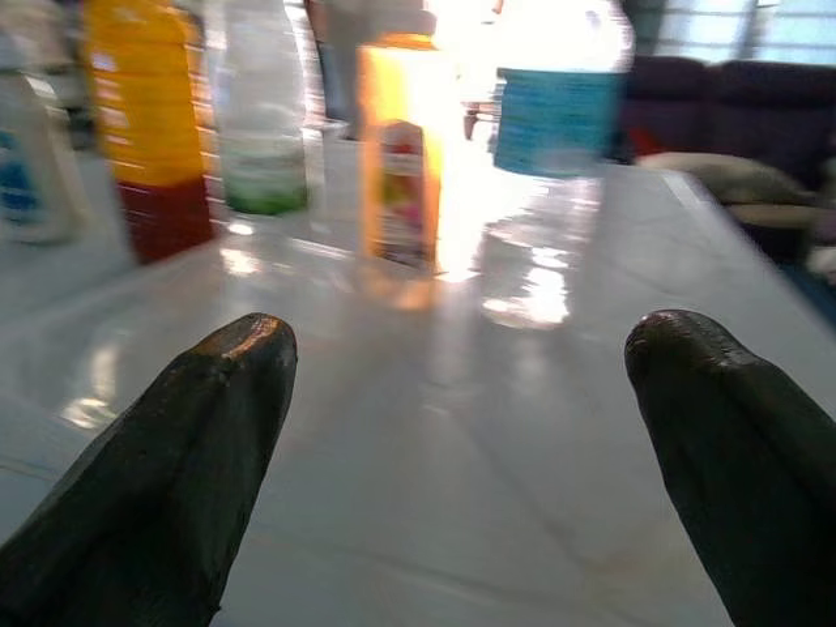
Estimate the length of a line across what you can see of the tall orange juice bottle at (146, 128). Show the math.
True span ≈ 6.4 cm
Edge pixels: (99, 134), (199, 123)
Span in pixels = √((199 − 99)² + (134 − 123)²) = 101 px
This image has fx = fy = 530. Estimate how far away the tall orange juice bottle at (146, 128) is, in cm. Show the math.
Distance from the camera = focal length × true span / span in pixels = 530 × 6.4 / 101 = 33.6 cm
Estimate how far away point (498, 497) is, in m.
0.192
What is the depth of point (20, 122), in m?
0.376
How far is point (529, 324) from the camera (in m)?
0.313
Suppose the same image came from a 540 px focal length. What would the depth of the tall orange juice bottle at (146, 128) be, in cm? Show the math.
Distance from the camera = focal length × true span / span in pixels = 540 × 6.4 / 101 = 34.2 cm
